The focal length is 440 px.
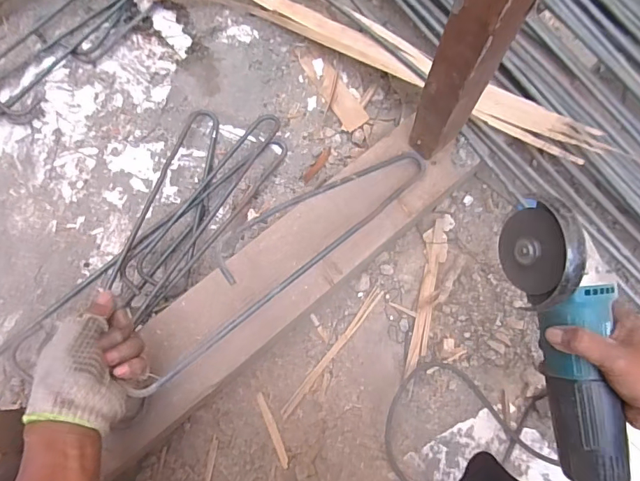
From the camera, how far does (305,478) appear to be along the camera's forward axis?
1.813ft

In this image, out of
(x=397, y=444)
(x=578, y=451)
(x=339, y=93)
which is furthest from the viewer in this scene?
(x=339, y=93)

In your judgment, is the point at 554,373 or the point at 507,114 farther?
the point at 507,114

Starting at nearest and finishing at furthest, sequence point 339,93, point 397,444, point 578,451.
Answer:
point 578,451
point 397,444
point 339,93

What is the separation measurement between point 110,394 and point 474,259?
49.4cm

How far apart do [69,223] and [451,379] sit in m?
0.588

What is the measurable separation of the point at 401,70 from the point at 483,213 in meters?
0.245

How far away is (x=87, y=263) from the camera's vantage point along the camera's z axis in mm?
625

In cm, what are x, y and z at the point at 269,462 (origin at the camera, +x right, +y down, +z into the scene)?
(-6.5, 28.4, 55.9)

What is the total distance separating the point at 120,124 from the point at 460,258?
56.2cm

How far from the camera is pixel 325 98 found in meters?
0.698

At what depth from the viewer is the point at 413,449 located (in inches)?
22.05

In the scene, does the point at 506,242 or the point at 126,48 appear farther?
the point at 126,48

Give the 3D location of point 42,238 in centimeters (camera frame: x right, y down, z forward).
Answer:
(-40.1, -0.3, 63.2)

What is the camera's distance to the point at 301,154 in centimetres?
67.6

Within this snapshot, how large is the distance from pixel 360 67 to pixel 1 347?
67.0cm

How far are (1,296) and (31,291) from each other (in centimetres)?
4.2

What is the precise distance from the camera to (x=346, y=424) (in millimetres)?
572

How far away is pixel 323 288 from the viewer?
556 millimetres

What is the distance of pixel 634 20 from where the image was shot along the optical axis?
25.77 inches

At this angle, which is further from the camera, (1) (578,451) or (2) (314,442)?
(2) (314,442)

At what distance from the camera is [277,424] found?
0.571 metres

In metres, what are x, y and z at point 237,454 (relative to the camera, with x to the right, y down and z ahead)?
(-0.106, 0.275, 0.563)
